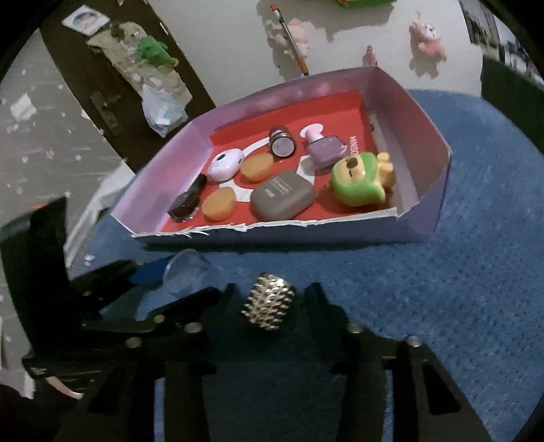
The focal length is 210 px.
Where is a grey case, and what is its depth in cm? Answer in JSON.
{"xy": [282, 196], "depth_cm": 16.1}
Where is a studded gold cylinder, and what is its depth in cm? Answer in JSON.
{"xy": [269, 303], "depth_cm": 11.0}
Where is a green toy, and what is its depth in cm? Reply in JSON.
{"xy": [360, 182], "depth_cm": 12.4}
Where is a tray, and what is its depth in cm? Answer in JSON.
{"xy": [425, 170], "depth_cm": 10.4}
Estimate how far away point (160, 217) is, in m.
0.267
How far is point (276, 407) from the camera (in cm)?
9.0
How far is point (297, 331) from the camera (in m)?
0.115
